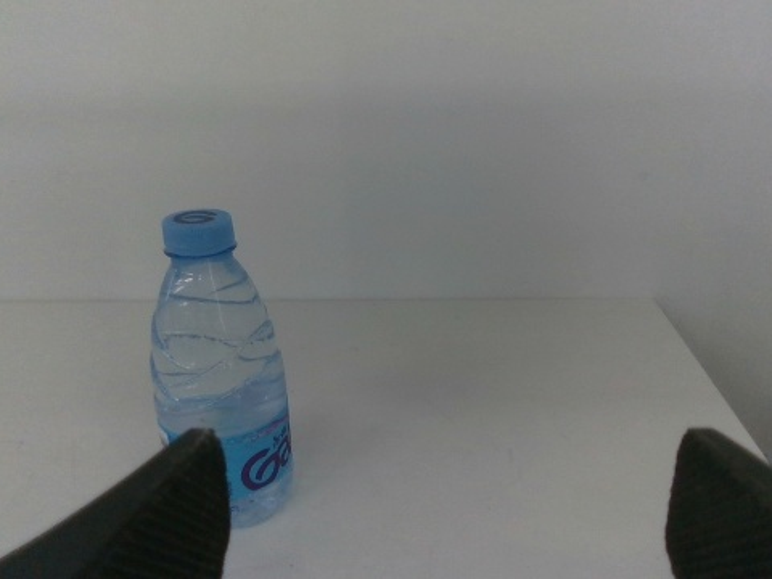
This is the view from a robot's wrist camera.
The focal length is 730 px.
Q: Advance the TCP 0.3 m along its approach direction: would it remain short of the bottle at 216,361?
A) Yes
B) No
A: B)
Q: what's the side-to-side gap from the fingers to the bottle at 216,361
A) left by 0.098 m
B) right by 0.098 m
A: A)
